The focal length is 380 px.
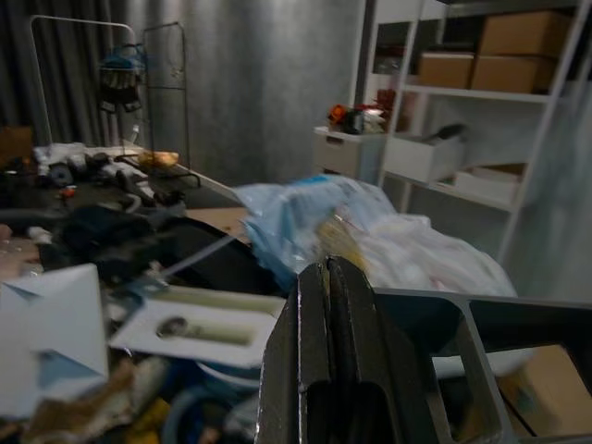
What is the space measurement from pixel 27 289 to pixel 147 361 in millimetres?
106

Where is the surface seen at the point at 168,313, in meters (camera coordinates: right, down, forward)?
(-0.110, 0.081, 0.325)

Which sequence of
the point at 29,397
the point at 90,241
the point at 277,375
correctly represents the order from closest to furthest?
1. the point at 277,375
2. the point at 29,397
3. the point at 90,241

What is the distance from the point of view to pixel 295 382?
67 mm

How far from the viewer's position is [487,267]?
1.305 ft

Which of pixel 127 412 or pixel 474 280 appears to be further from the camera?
pixel 474 280

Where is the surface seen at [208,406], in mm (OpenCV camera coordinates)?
(-62, 132, 265)

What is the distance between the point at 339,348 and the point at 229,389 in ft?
0.746

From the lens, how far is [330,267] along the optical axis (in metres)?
0.097

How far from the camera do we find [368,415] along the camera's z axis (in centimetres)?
6.5

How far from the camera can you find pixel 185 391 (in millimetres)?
269

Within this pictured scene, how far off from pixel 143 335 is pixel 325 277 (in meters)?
0.250

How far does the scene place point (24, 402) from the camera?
242 millimetres

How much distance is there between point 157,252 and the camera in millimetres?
371

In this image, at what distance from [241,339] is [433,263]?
215 millimetres

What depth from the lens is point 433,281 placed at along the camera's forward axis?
37.7 cm

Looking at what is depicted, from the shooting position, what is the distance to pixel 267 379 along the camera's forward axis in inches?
2.85

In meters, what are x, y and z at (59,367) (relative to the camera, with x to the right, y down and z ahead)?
(-0.162, 0.102, 0.257)

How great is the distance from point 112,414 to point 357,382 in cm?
25.1

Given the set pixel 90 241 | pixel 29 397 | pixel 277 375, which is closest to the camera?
pixel 277 375

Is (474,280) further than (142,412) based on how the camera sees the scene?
Yes

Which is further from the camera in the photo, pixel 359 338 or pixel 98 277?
pixel 98 277
